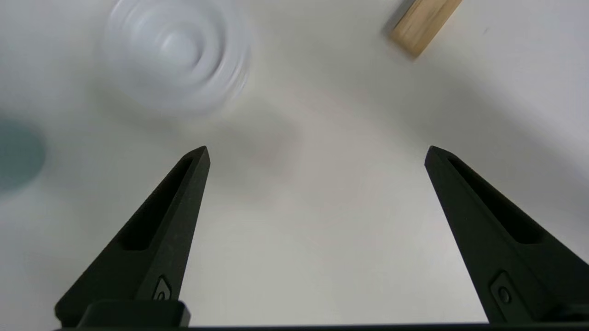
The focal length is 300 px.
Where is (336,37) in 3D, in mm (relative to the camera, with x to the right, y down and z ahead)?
(32, -112, 251)

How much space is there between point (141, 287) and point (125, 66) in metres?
0.210

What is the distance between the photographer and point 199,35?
0.230 meters

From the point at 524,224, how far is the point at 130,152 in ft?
0.888

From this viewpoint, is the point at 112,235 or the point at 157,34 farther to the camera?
the point at 112,235

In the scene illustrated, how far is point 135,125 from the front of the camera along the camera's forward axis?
0.254 m

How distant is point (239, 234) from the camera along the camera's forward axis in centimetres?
24.9

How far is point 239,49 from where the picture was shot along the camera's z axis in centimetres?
21.9

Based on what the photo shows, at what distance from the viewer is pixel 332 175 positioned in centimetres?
24.8

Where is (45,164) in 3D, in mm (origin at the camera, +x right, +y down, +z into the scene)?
(-220, -5, 254)

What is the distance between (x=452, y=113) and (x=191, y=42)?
21.9 centimetres

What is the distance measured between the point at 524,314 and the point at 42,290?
0.336 metres

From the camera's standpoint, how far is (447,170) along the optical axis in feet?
0.356

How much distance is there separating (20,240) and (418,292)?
34.1 centimetres

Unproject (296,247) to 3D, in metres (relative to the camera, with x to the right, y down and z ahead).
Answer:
(-0.002, 0.065, 0.248)

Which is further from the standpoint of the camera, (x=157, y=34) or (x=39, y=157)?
(x=39, y=157)

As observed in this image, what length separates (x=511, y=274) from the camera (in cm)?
7.5

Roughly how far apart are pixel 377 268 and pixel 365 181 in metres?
0.073

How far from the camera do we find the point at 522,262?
72 mm

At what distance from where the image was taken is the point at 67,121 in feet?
0.838
